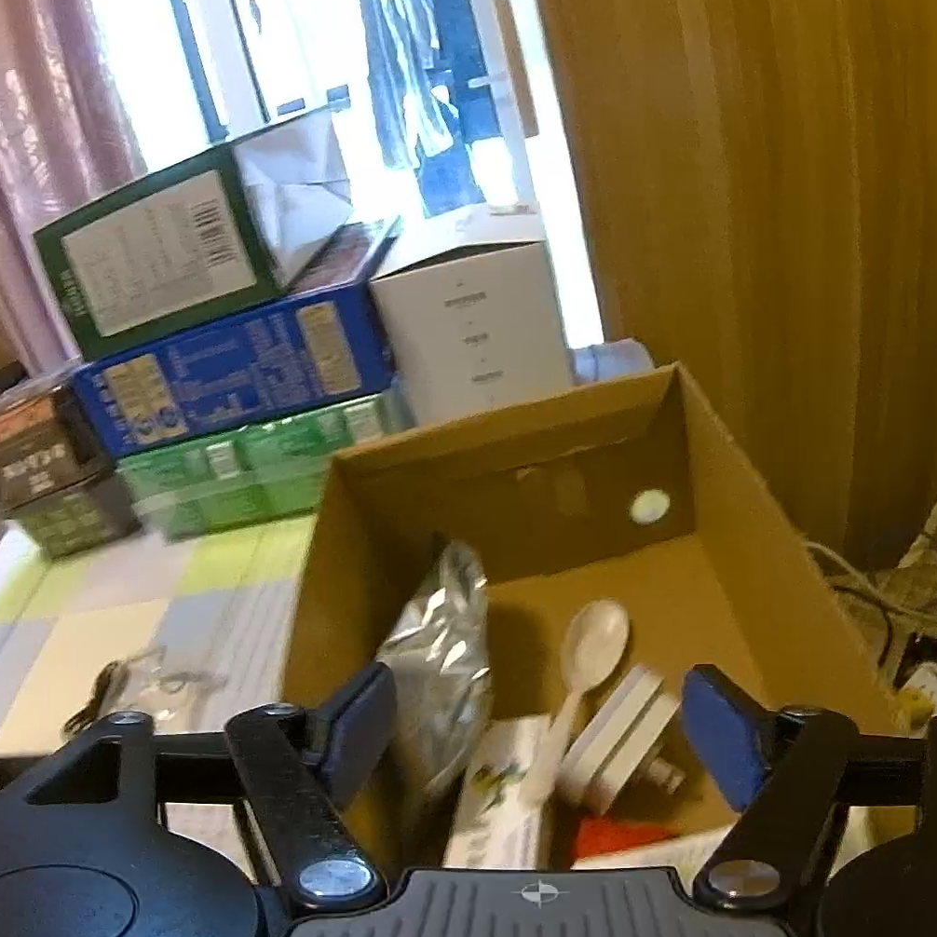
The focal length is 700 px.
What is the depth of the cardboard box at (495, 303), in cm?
51.9
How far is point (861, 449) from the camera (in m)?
0.826
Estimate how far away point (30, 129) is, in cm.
110.8
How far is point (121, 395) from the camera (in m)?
0.507
